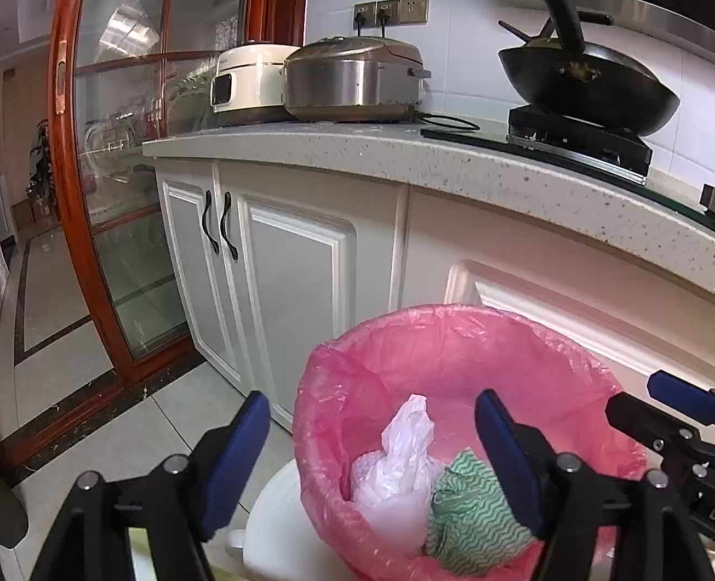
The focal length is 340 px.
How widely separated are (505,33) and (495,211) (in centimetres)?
70.4

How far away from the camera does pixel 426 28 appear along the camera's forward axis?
2.348ft

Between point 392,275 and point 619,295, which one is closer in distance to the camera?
point 619,295

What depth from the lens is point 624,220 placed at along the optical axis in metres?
0.185

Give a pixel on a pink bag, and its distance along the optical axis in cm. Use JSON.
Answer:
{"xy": [429, 328], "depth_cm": 28.6}

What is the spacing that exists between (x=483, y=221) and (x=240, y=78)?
75.1cm

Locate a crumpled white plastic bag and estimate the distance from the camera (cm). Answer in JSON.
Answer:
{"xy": [402, 476], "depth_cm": 23.1}

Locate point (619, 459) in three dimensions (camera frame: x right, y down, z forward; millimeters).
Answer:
(182, 115, 161)

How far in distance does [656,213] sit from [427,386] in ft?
0.832

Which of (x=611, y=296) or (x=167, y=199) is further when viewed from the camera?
(x=167, y=199)

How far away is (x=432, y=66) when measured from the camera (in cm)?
76.3

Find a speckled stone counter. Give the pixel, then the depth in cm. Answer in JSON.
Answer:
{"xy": [484, 169], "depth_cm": 24.5}

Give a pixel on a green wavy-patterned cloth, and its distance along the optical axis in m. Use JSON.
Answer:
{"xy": [468, 525], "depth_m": 0.221}

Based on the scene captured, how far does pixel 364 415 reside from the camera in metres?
0.257

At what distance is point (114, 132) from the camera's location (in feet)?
2.460

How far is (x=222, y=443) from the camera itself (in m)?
0.085

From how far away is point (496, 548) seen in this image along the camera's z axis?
7.69 inches

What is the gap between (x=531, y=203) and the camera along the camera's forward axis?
0.230 m

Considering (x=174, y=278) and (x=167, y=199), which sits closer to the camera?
(x=167, y=199)

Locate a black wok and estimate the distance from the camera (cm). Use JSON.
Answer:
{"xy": [588, 86], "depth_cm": 29.2}

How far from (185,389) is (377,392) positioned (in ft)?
3.352

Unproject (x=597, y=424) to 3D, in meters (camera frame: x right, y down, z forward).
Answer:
(0.191, 0.104, 0.204)

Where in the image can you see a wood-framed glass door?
(117, 169)
